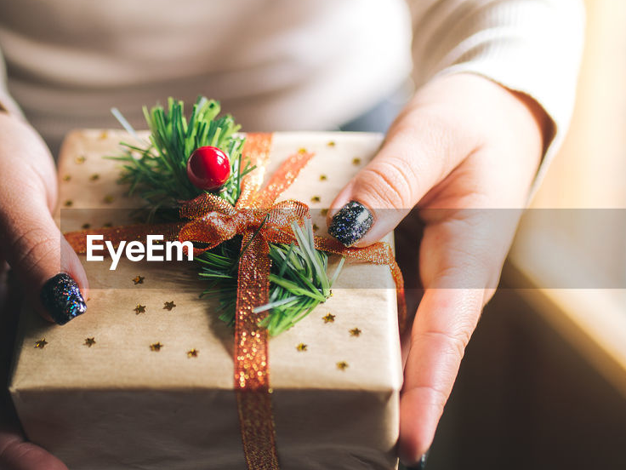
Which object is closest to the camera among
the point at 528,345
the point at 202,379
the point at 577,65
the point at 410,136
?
the point at 202,379

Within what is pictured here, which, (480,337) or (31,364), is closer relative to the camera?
(31,364)

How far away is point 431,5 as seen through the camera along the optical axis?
57 centimetres

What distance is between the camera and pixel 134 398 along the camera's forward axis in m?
0.41

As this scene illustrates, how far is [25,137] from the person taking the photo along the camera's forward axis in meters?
0.51

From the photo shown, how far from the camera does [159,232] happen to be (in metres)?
0.49

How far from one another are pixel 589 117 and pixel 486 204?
610 mm

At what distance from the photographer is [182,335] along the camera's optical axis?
1.43ft

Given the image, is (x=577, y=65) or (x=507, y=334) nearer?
(x=577, y=65)

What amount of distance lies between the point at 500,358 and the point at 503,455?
0.56ft

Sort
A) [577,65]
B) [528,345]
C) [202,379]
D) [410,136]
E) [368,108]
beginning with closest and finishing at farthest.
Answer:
[202,379]
[410,136]
[577,65]
[368,108]
[528,345]

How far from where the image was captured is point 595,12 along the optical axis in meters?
1.00

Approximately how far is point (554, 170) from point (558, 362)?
0.27 metres

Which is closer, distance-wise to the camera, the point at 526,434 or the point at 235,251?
the point at 235,251

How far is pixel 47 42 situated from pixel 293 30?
0.75ft

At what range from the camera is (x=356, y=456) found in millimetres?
447

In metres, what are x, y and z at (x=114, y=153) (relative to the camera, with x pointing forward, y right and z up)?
(0.55, -0.15, 0.06)

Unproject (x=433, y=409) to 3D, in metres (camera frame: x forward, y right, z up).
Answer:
(0.43, 0.07, -0.10)

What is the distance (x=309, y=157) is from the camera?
1.76 feet

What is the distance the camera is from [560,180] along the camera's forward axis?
1105mm

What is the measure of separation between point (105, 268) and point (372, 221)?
18cm

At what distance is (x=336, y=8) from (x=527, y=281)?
56 centimetres

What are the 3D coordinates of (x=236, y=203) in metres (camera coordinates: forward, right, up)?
(0.48, -0.05, 0.02)
